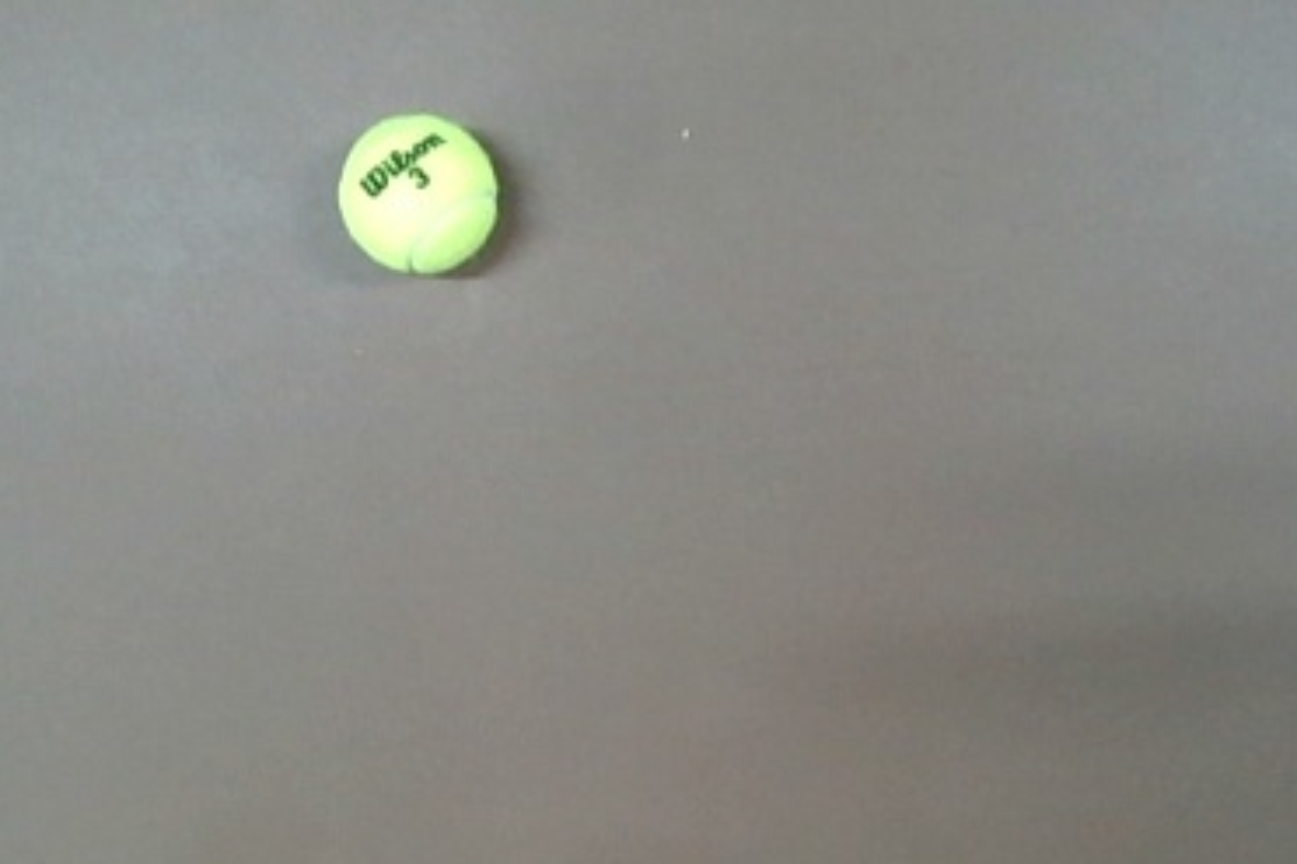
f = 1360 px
**Width of the tennis ball located at column 417, row 190 please. (in centimeters)**
6.7 centimetres.

